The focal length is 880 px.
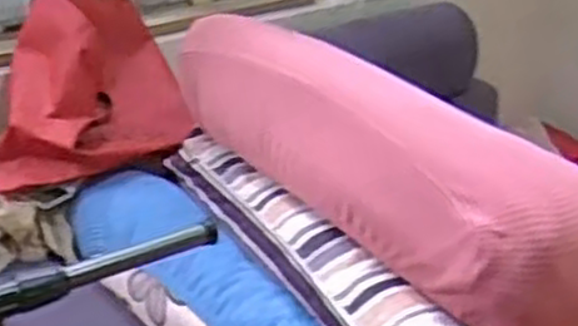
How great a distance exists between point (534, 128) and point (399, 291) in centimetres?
184.4

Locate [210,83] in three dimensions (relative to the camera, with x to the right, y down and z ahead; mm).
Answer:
(-123, -125, 1391)

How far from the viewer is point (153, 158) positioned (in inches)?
58.99

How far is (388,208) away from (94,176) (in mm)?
589

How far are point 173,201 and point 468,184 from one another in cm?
58.4

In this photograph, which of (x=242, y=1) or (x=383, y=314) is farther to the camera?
(x=242, y=1)

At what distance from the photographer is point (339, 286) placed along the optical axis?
3.675 feet

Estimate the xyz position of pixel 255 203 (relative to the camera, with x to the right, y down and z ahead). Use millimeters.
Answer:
(-48, 59, 1290)

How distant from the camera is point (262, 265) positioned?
4.041ft

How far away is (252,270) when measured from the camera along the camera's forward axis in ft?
4.062

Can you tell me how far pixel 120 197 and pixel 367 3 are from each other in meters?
1.086

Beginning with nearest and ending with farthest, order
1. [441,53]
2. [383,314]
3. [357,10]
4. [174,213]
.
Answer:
[383,314] → [174,213] → [441,53] → [357,10]

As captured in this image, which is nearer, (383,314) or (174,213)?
(383,314)

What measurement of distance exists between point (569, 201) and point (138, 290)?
654mm

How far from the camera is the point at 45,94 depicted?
1462 millimetres

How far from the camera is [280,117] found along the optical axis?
1251mm

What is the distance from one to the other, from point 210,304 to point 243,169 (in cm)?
22.0

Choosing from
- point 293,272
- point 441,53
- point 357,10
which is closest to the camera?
point 293,272

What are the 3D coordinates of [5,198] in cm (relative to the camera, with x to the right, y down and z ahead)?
(-45.9, 5.8, 145.0)

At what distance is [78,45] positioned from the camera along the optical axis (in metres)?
1.450

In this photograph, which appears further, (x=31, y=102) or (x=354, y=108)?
(x=31, y=102)

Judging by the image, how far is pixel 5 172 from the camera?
145.0cm

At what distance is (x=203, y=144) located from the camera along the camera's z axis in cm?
143.1
